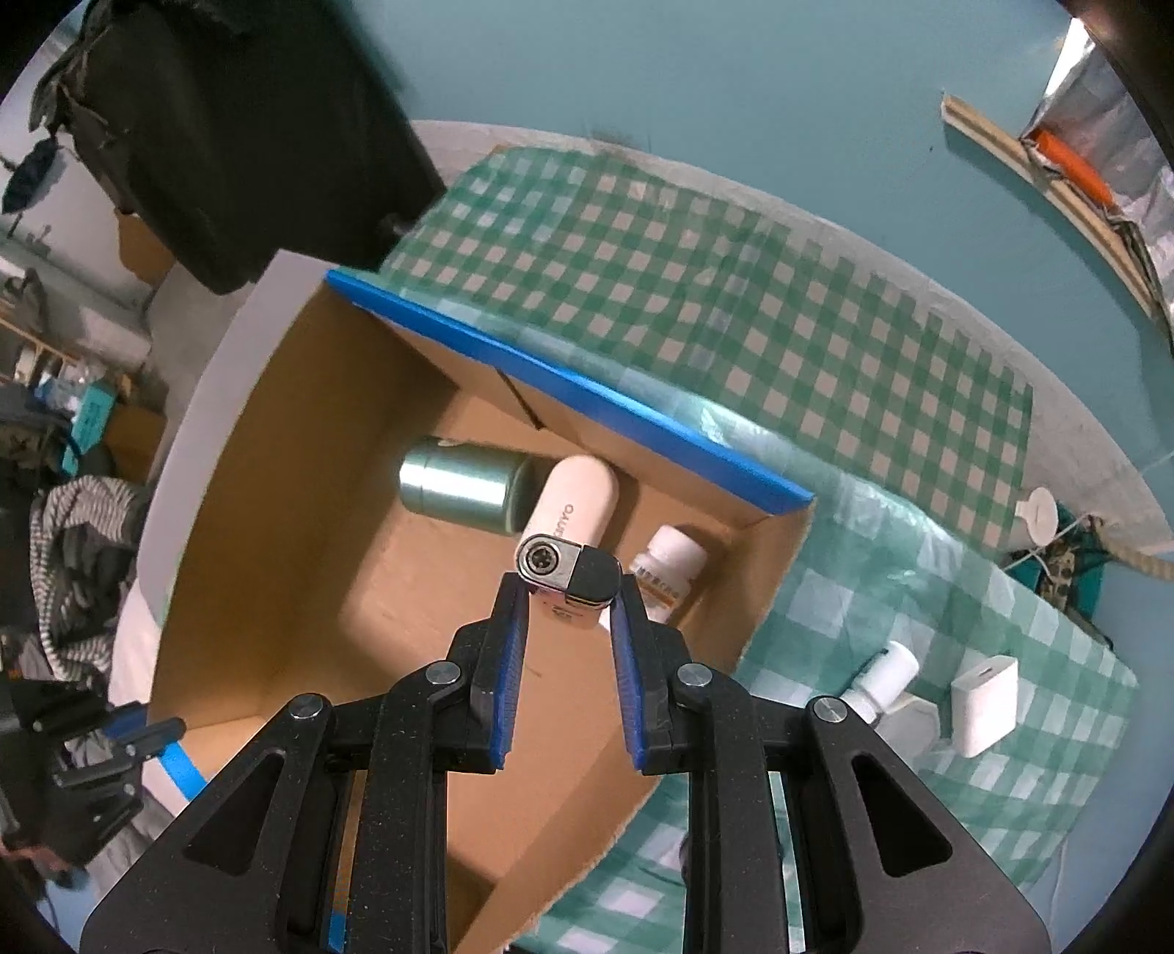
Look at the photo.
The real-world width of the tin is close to 41mm.
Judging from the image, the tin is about 74mm long.
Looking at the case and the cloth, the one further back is the cloth.
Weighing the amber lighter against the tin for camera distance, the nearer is the amber lighter.
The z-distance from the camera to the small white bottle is 178mm.
